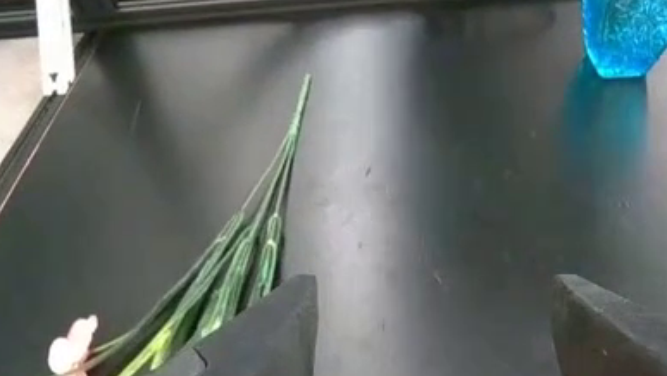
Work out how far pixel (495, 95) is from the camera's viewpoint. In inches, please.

17.5 inches

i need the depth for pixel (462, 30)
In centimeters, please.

52.5 centimeters

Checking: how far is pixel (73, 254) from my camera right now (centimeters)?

37.9 centimeters

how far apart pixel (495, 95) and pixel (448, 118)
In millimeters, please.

49 millimeters

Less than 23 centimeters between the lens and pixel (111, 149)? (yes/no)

no

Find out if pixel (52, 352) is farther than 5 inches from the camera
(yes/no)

yes

